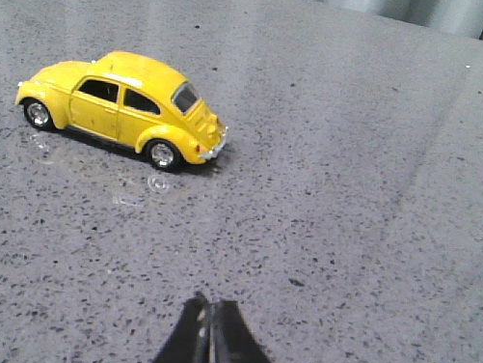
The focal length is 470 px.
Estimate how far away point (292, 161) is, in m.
0.267
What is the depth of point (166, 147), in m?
0.229
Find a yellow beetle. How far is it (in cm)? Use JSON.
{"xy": [125, 97], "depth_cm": 22.5}
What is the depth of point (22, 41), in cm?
33.2
